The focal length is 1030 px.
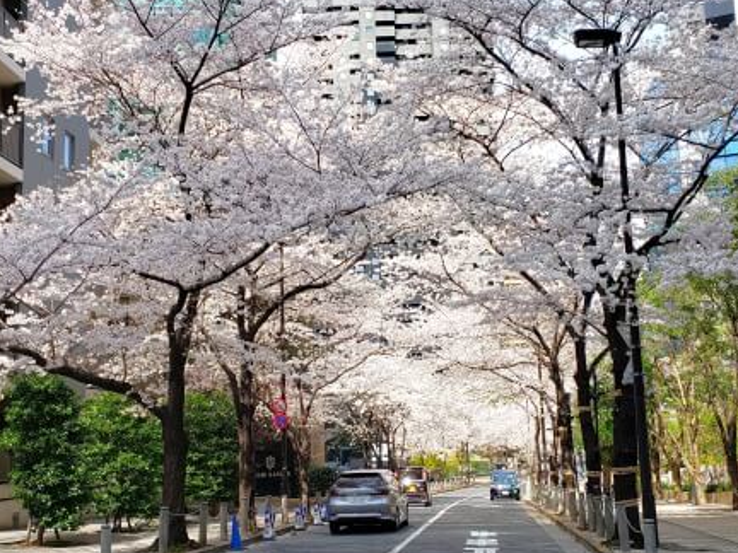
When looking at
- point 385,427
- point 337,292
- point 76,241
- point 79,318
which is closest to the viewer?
point 76,241

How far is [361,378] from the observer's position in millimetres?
43694

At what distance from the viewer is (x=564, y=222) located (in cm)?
1974

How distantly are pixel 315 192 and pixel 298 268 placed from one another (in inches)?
425

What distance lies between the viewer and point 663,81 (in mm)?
20734

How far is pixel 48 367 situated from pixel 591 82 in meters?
12.0

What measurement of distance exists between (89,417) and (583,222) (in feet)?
43.9

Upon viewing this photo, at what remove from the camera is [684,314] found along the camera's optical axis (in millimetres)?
27595

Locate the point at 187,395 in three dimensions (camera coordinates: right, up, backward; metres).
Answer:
(-5.39, -3.51, -30.42)

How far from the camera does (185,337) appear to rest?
20.9 metres

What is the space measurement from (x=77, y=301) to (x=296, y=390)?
739 inches

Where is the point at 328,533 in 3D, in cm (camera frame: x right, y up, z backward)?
(-108, -692, -2771)

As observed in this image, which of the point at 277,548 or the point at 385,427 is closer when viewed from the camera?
the point at 277,548

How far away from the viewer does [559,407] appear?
108ft

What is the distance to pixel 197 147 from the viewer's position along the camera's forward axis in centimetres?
2183

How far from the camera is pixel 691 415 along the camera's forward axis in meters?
37.5

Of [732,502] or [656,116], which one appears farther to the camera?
[732,502]

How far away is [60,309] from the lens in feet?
65.6

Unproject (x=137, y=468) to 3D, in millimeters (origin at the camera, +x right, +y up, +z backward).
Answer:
(-5774, -4792, -25659)

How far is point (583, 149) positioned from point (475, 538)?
1004cm

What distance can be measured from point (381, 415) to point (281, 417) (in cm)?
2737

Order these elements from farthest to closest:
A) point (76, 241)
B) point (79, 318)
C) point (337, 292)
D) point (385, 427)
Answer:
point (385, 427) > point (337, 292) > point (79, 318) > point (76, 241)
